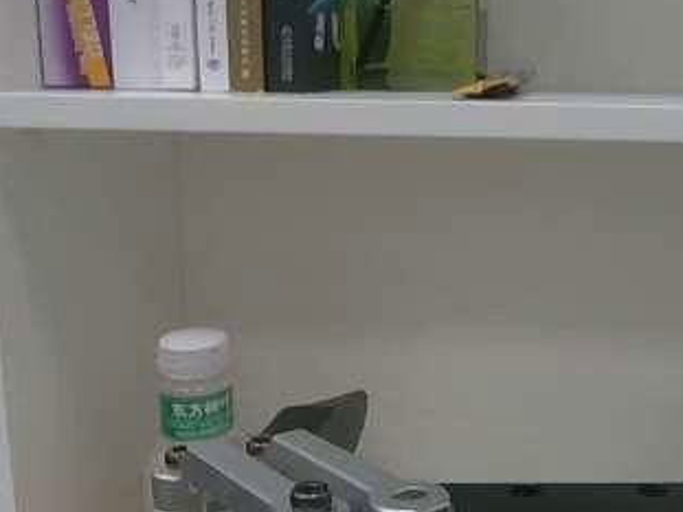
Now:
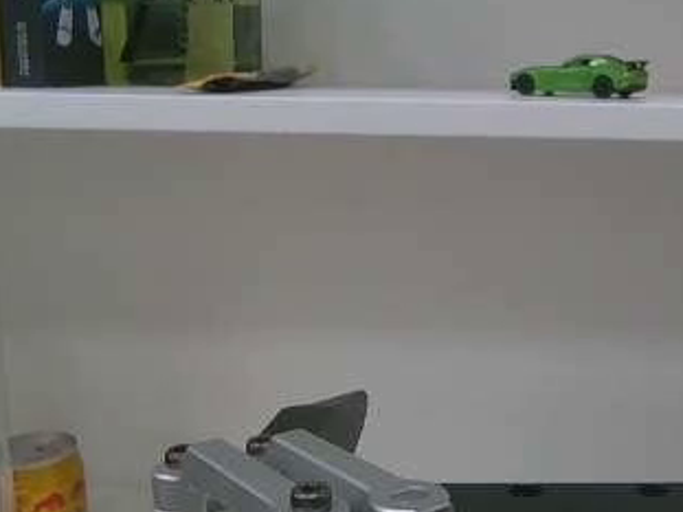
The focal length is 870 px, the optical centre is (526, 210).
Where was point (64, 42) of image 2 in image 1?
[319, 47]
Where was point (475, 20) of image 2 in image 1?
[675, 25]
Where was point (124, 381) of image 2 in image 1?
[307, 384]
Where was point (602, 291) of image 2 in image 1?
out of view
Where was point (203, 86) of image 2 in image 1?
[478, 92]
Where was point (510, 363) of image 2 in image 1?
out of view
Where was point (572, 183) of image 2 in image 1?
out of view
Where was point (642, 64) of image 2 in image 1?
out of view
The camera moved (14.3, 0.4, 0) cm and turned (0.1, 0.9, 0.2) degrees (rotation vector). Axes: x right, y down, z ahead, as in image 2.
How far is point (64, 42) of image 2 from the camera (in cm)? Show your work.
In image 1: (319, 47)
Lens distortion: small
Without the rotation = (319, 47) rotated by (-0.1, -0.9, -0.2) degrees = (304, 49)
Shift in x = 304 - 64 = 240 px
Pixels from centre = 304 - 526 = -222 px
Depth = (focal length × move right - pixels from centre × move ahead) / shift = (870 × 14.3 - (-222) × 0) / 240 = (12441 - 0) / 240 = 12441 / 240 = 51.8 cm
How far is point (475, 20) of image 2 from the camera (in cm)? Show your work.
In image 1: (675, 25)
Lens distortion: small
Without the rotation = (675, 25) rotated by (-0.1, -0.9, -0.2) degrees = (660, 27)
Shift in x = 660 - 475 = 185 px
Pixels from centre = 660 - 526 = 134 px
Depth = (focal length × move right - pixels from centre × move ahead) / shift = (870 × 14.3 - 134 × 0) / 185 = (12441 - 0) / 185 = 12441 / 185 = 67.2 cm
